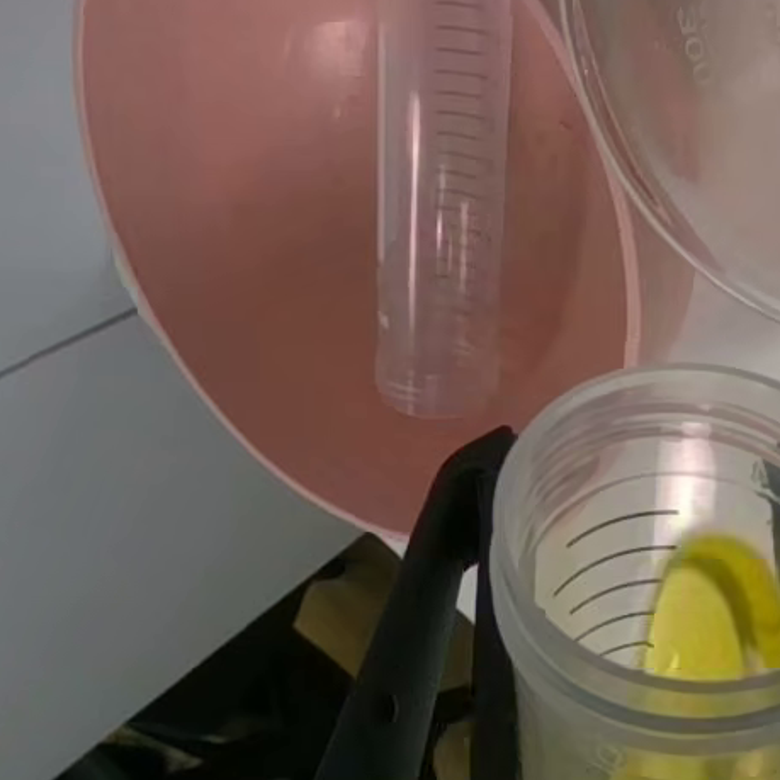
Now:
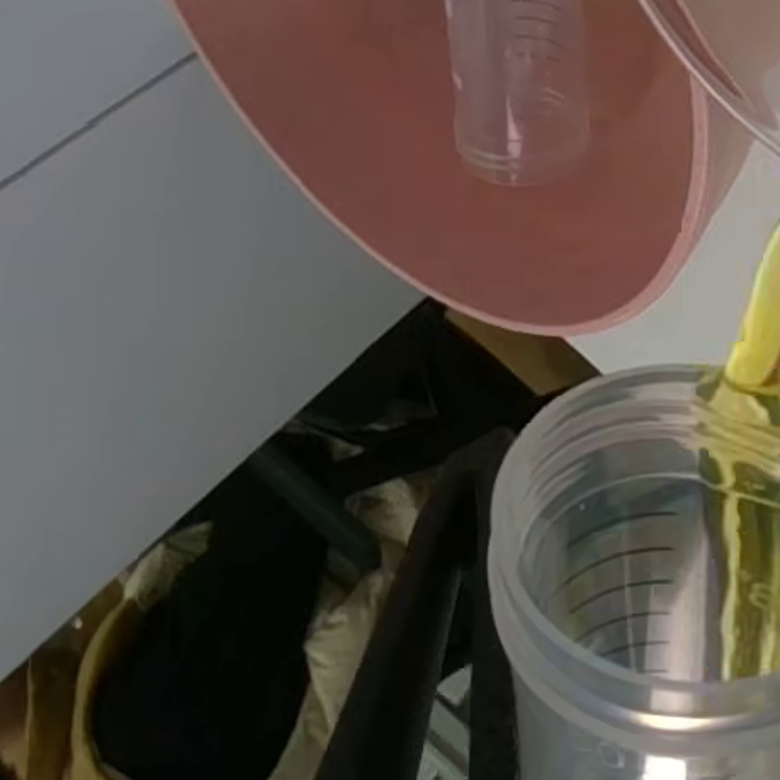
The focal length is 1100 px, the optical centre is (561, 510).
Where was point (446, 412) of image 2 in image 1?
[290, 723]
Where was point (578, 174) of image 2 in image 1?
[489, 412]
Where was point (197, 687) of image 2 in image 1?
out of view
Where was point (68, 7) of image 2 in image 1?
out of view
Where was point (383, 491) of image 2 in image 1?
out of view
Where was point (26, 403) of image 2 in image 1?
out of view
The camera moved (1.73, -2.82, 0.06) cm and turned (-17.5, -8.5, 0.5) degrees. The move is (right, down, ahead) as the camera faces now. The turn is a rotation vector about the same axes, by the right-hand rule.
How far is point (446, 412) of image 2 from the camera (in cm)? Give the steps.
In image 1: (290, 723)
Lens distortion: small
Without the rotation = (290, 723) rotated by (17.5, 8.5, -0.5) degrees = (462, 384)
Shift in y = 384 - 412 = -28 px
Pixels from centre = 384 - 510 = -126 px
Depth = (focal length · move down - pixels from centre · move ahead) / shift = (1100 · (-2.82) - (-126) · 0.06) / (-28) = (-3102 - (-7.56)) / (-28) = -3094.44 / (-28) = 110.5 cm
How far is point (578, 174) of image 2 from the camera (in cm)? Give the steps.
In image 1: (489, 412)
Lens distortion: small
Without the rotation = (489, 412) rotated by (17.5, 8.5, -0.5) degrees = (652, 51)
Shift in y = 51 - 174 = -123 px
Pixels from centre = 51 - 510 = -459 px
Depth = (focal length · move down - pixels from centre · move ahead) / shift = (1100 · (-2.82) - (-459) · 0.06) / (-123) = (-3102 - (-27.54)) / (-123) = -3074.46 / (-123) = 25.0 cm
